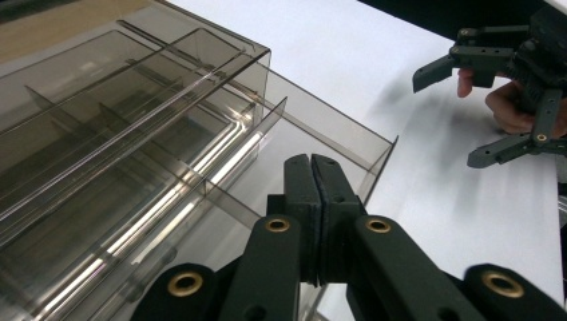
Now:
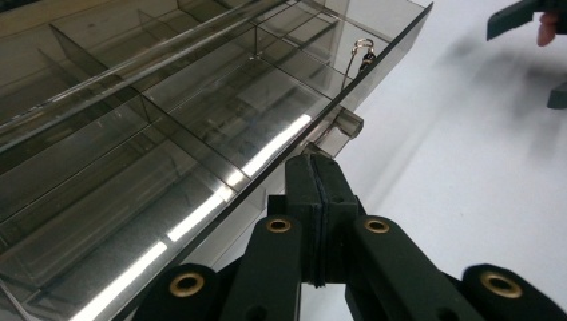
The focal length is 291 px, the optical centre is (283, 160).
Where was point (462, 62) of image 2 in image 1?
[393, 110]
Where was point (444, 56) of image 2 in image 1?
[377, 105]
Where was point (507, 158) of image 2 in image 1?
[436, 216]
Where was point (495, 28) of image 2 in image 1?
[420, 83]
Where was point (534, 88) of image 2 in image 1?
[457, 136]
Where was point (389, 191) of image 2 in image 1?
hidden
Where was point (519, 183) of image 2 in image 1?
[447, 244]
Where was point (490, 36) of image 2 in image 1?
[415, 90]
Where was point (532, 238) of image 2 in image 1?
hidden
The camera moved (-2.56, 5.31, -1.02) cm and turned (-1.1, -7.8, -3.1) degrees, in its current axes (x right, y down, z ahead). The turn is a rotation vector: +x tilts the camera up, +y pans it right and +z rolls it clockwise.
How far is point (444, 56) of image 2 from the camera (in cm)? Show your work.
Match in image 1: (377, 105)
Lens distortion: small
With the camera's turn undone = (377, 105) rotated by (1.1, 7.8, 3.1) degrees = (427, 102)
Parallax in y = 102 - 56 = 46 px
Pixels from centre = 102 - 160 = -58 px
Depth = (focal length · move down - pixels from centre · move ahead) / parallax = (291 · 5.31 - (-58) · (-1.02)) / 46 = (1545.21 - 59.16) / 46 = 1486.05 / 46 = 32.3 cm
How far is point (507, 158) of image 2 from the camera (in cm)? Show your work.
Match in image 1: (436, 216)
Lens distortion: small
With the camera's turn undone = (436, 216) rotated by (1.1, 7.8, 3.1) degrees = (487, 225)
Parallax in y = 225 - 158 = 67 px
Pixels from centre = 225 - 160 = 65 px
Depth = (focal length · move down - pixels from centre · move ahead) / parallax = (291 · 5.31 - 65 · (-1.02)) / 67 = (1545.21 - (-66.3)) / 67 = 1611.51 / 67 = 24.1 cm
